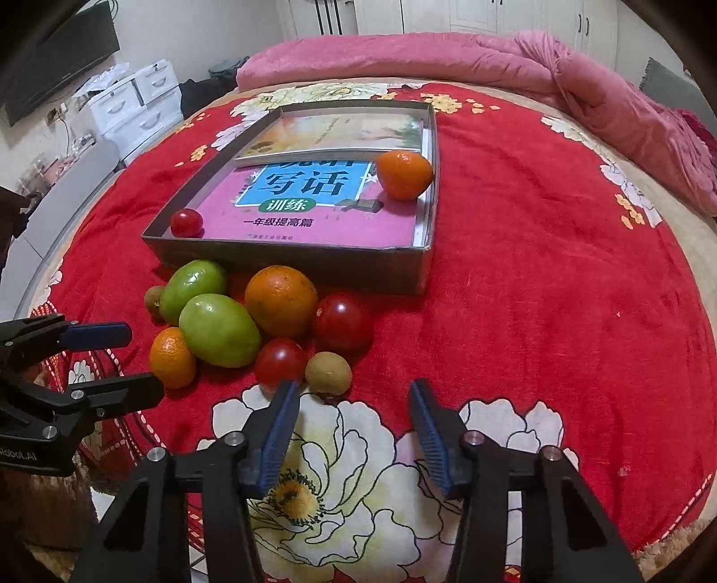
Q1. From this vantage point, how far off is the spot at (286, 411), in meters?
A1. That's 0.098 m.

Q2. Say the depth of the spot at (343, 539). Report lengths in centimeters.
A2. Estimated at 10.0 cm.

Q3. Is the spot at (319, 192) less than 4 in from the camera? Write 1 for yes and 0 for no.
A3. 0

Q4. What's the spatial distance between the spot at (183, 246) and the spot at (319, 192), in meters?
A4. About 0.119 m, straight-line.

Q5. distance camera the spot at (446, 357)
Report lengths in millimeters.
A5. Maybe 133 mm.

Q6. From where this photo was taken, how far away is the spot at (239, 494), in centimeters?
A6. That's 5.7 cm.

